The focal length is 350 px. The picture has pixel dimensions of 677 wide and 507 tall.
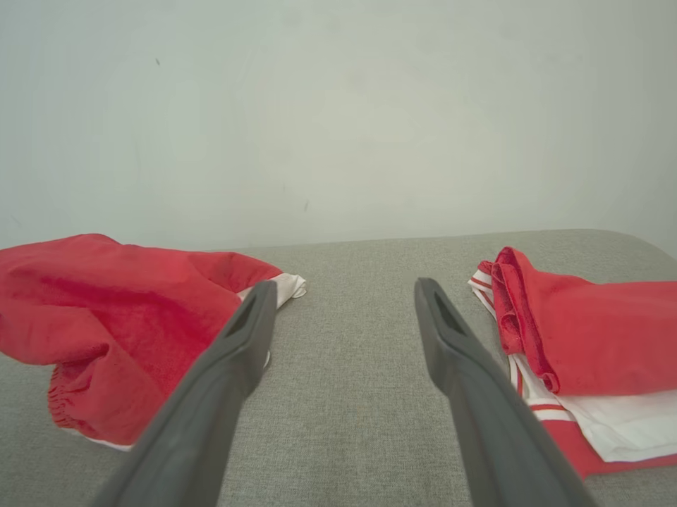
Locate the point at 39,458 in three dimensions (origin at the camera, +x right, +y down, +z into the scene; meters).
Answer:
(-0.203, 0.139, 0.224)

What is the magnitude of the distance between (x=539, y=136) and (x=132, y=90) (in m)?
0.638

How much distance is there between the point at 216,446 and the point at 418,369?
0.698 feet

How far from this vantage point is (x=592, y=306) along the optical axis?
0.247 m

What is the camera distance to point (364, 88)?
529 mm

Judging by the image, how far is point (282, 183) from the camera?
0.608 metres

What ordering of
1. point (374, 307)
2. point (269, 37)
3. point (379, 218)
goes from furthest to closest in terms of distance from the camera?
point (379, 218), point (269, 37), point (374, 307)

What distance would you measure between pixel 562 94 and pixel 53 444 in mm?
700

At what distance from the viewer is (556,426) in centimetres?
18.9

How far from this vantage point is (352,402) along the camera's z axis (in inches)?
9.24

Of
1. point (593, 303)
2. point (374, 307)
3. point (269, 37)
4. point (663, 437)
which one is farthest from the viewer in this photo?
point (269, 37)

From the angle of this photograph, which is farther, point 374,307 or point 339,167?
point 339,167

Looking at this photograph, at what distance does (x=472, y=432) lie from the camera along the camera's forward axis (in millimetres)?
65

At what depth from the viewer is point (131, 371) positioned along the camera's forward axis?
19.5 cm

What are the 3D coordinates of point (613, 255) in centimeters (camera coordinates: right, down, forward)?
(32.2, 0.1, 38.1)

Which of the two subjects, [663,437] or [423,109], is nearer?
[663,437]

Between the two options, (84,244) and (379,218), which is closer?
(84,244)

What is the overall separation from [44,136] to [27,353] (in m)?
0.593

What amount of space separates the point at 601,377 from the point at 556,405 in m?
0.036

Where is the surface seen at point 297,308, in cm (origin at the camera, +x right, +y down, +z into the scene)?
(-3.9, 5.4, 33.5)

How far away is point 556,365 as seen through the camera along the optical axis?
20.6cm

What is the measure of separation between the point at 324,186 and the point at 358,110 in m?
0.133

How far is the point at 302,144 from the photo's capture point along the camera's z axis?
0.576 m
